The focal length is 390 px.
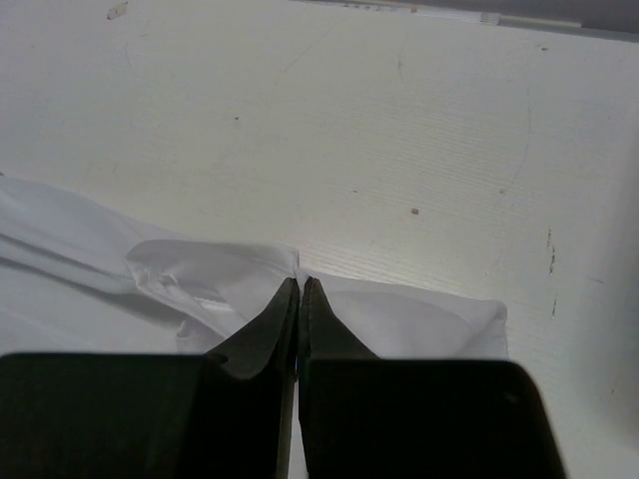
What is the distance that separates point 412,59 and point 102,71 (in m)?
0.366

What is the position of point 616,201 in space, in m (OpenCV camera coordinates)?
(0.233, -0.035, 0.303)

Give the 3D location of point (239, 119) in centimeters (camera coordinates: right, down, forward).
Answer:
(-8.3, -13.0, 40.2)

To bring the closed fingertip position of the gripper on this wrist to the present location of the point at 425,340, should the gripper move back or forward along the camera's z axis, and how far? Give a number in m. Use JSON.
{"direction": "forward", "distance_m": 0.143}

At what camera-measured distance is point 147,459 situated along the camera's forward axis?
29 millimetres

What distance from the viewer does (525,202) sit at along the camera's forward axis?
31.7cm

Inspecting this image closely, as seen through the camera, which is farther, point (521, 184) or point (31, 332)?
point (31, 332)

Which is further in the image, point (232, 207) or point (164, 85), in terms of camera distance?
point (164, 85)

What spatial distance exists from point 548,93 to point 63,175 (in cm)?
49.4

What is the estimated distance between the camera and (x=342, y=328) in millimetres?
95

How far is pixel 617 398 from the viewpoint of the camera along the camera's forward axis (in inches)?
10.19

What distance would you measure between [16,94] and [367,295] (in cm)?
50.6

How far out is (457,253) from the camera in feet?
1.026

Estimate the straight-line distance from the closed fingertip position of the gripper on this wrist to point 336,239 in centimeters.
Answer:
19.0

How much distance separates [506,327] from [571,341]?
1.72 inches

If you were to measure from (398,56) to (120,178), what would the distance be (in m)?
0.312

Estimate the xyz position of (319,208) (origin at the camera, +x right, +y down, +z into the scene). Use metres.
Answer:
(-0.001, -0.033, 0.350)

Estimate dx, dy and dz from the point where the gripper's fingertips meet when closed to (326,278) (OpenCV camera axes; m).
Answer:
(0.012, 0.011, 0.176)

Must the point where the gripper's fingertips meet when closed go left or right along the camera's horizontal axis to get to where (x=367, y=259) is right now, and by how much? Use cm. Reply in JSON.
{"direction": "right", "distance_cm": 4.6}

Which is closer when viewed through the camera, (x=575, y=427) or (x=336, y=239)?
(x=575, y=427)

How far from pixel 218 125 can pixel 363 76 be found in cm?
15.7

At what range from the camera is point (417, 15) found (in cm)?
40.7

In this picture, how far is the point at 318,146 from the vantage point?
1.224 feet

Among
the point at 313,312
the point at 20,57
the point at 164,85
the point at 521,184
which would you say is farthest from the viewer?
the point at 20,57

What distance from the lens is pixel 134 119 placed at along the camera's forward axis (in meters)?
0.431

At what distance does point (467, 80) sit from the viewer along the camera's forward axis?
14.48 inches

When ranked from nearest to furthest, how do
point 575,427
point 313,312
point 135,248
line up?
point 313,312 → point 575,427 → point 135,248
